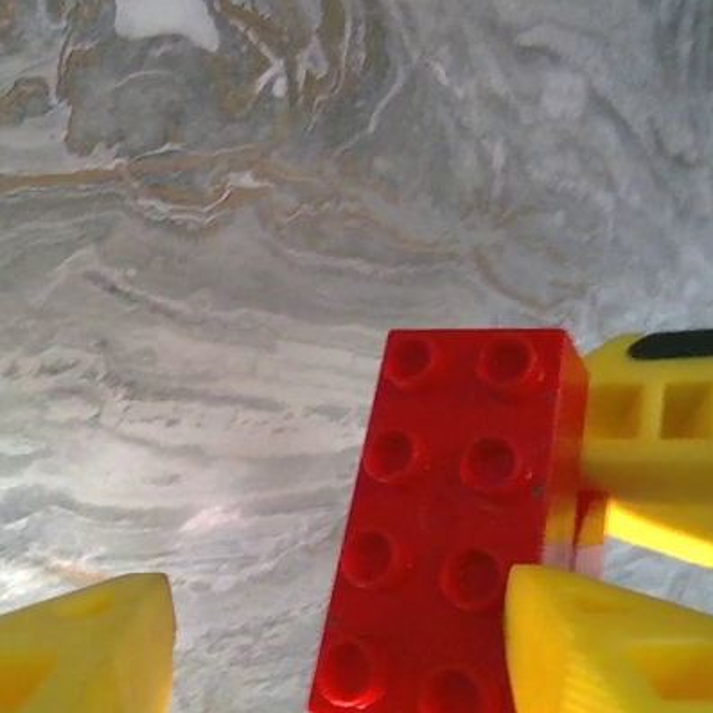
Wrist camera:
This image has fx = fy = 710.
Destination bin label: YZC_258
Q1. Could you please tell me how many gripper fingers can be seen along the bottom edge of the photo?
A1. Two gripper fingers

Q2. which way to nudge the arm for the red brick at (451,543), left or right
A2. right

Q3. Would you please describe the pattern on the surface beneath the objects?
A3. It has a marble-like pattern of swirling grey, white and brown veins.

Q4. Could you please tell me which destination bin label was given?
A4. YZC_258

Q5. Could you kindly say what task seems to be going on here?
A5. Picking up a red toy brick

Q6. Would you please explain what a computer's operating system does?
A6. It manages the computer's hardware and lets other programs run on it.

